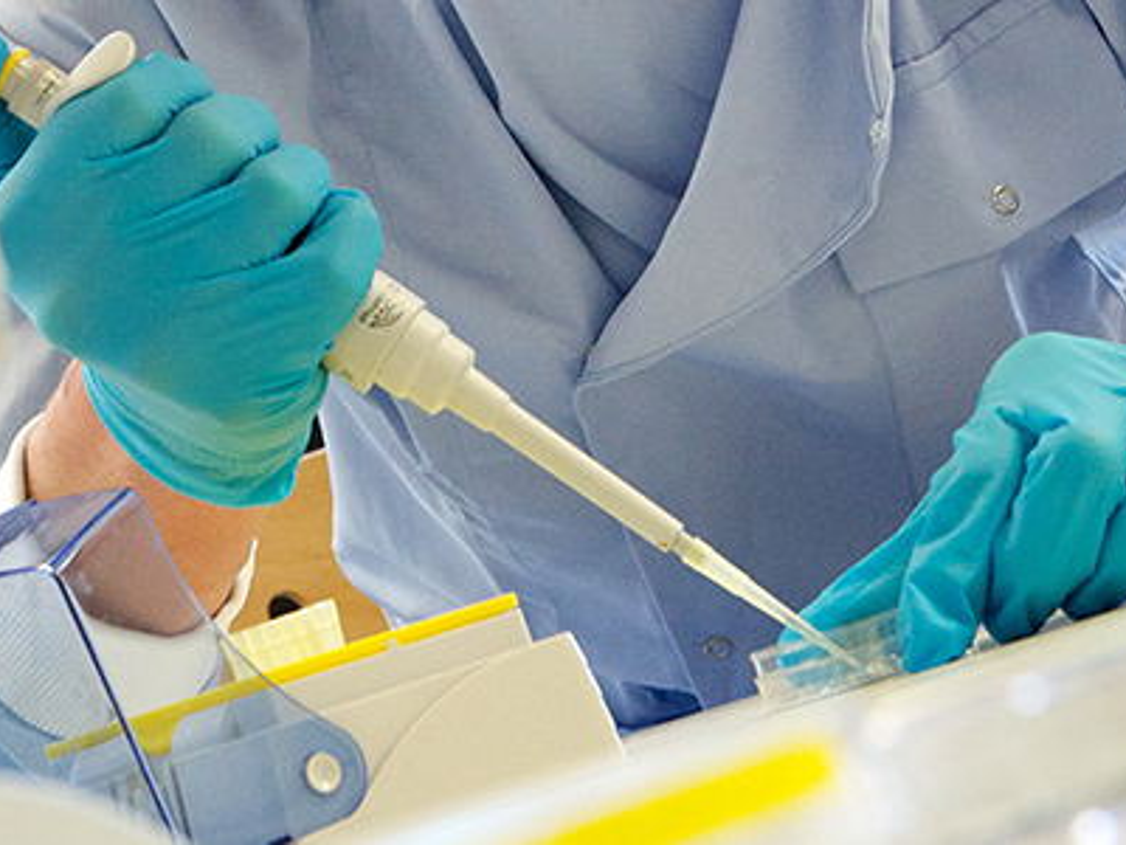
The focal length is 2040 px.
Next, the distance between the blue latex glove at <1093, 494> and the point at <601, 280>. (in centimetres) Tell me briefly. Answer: Straight-line distance, the blue latex glove at <1093, 494> to the point at <601, 280>: 28.4 cm.
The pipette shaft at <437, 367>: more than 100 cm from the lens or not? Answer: no
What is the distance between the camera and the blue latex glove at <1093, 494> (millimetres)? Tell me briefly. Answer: The depth of the blue latex glove at <1093, 494> is 499 mm.
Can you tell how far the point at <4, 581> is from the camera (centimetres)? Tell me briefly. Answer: The z-distance from the camera to the point at <4, 581> is 50.4 cm.
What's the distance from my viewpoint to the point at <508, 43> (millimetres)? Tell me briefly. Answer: The distance between the lens and the point at <508, 43> is 725 mm.
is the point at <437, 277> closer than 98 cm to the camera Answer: yes
